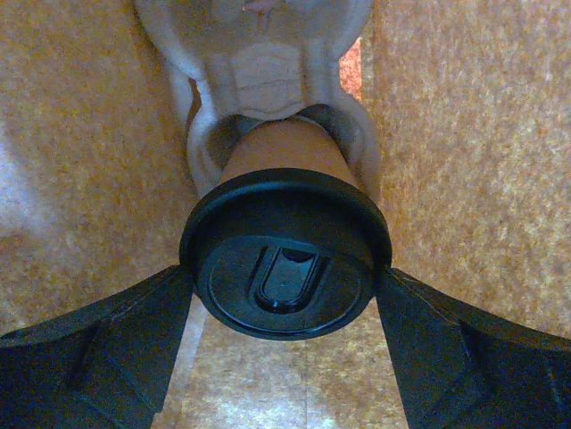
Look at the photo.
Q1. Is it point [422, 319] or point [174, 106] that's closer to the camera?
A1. Point [422, 319].

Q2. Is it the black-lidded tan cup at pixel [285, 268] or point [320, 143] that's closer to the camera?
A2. The black-lidded tan cup at pixel [285, 268].

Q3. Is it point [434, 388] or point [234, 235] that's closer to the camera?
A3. Point [434, 388].

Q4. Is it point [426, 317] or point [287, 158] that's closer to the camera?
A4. Point [426, 317].

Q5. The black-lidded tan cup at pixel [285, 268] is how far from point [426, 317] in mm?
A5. About 53 millimeters.

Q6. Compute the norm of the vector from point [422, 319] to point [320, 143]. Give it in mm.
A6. About 107 millimeters.

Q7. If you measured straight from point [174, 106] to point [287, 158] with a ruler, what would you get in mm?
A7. About 98 millimeters.

